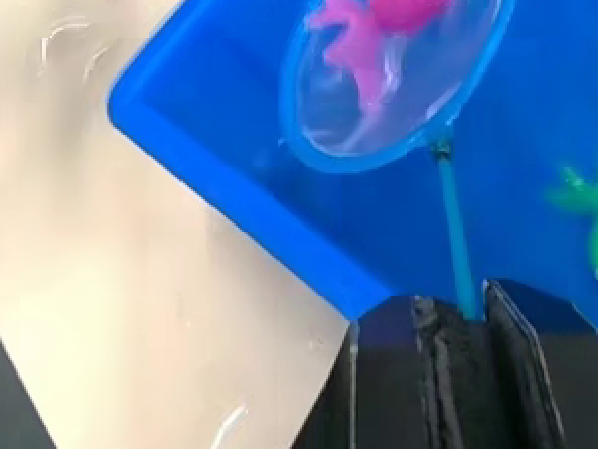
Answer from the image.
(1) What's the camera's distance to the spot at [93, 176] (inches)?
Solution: Approx. 14.3 in.
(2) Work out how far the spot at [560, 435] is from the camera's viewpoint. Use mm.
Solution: Approx. 60 mm.
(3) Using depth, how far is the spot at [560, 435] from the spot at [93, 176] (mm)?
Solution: Approx. 325 mm.
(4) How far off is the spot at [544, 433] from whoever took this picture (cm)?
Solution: Approx. 6.2 cm.
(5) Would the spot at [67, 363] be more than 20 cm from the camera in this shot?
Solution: Yep.
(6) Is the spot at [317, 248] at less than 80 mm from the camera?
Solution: Nope.
